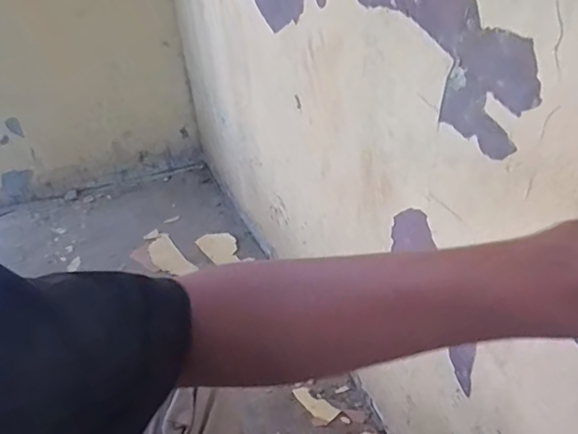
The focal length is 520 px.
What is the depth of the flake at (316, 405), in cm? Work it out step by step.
Edges: (292, 390), (335, 419)
Real size ≈ 8.3 cm
Apparent size = √((335 - 292)² + (419 - 390)²) = 52 px
Depth = focal length × real size / apparent size = 520 × 8.3 / 52 = 83.0 cm
